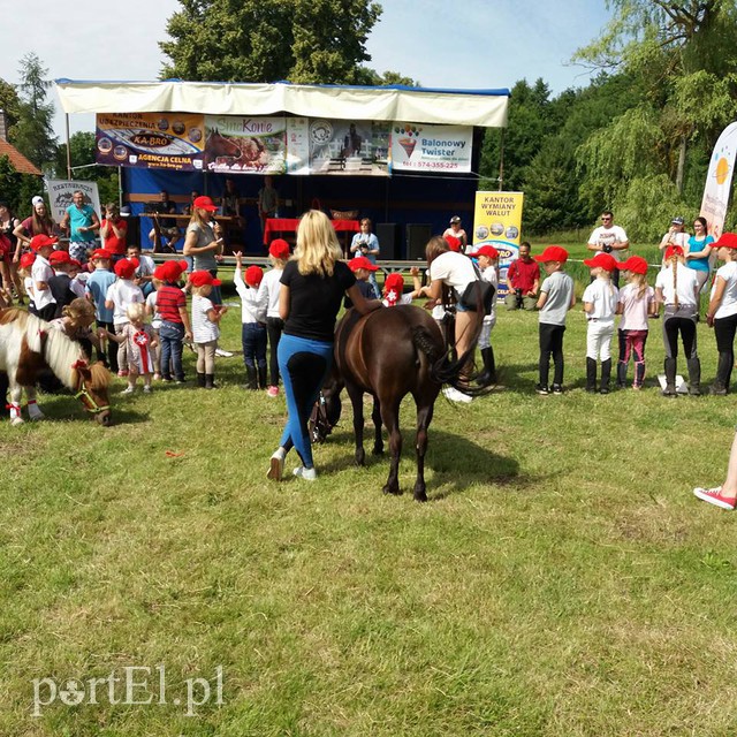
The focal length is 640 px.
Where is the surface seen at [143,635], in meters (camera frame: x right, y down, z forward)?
(-1.18, 1.39, 3.35)

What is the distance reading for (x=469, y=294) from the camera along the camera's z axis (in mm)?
7027

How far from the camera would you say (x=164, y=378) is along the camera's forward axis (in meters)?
8.55

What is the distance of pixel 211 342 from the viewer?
798 centimetres

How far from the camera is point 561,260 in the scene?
8086 millimetres

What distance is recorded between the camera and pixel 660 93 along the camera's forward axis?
2350cm

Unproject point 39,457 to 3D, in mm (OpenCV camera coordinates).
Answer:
(-2998, 814, 5848)

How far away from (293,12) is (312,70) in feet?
11.5

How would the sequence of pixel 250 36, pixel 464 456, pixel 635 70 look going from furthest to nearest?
pixel 250 36
pixel 635 70
pixel 464 456

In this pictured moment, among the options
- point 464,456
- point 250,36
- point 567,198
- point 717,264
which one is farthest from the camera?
point 567,198

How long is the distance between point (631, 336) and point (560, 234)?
149 ft

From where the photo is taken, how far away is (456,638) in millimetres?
3357

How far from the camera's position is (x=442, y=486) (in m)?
5.32

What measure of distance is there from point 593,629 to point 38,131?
71.5m

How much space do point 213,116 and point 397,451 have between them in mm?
14023

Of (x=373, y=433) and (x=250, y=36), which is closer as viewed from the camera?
(x=373, y=433)

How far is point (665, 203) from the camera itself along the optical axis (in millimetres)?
22891

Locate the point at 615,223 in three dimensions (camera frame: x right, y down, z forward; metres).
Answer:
(9.03, -5.28, 23.44)

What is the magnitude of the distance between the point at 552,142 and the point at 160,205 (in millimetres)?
43691

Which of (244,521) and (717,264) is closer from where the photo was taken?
(244,521)

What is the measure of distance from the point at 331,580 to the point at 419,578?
539 millimetres

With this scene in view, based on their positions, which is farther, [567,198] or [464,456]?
[567,198]

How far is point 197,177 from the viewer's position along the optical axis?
60.4ft
